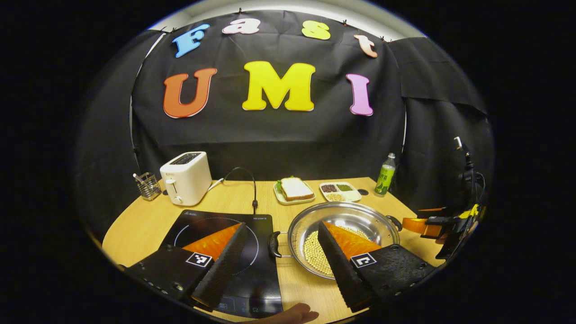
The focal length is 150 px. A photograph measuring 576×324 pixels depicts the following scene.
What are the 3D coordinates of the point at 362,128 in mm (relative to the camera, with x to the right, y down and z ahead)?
(417, -224, 699)

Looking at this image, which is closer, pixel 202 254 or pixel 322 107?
pixel 202 254

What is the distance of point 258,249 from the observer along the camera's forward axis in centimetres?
23.3

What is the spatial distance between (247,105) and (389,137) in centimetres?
84.1

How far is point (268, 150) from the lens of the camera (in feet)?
2.21

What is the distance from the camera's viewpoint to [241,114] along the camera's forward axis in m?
0.60

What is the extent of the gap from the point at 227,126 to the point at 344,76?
2.274ft

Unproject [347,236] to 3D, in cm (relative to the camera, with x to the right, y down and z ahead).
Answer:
(5.6, 7.6, 10.9)

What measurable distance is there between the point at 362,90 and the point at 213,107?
78.9 centimetres

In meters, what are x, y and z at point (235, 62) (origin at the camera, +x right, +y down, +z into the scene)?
(-0.252, -0.571, 0.502)

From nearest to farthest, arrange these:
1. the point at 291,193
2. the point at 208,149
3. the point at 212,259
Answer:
the point at 212,259 < the point at 291,193 < the point at 208,149

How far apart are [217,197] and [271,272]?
0.39 meters

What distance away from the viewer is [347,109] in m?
0.66

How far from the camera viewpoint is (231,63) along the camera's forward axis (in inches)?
19.74

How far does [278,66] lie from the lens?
550 millimetres

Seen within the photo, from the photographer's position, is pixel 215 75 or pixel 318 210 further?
pixel 215 75

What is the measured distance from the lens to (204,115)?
0.57 meters

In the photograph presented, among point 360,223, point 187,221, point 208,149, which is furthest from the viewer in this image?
point 208,149

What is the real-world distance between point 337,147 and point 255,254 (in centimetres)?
65.4

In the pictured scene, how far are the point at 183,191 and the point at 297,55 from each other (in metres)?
0.85

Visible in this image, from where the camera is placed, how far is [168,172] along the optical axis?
33.6 cm

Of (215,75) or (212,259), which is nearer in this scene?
(212,259)

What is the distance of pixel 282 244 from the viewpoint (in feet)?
0.98
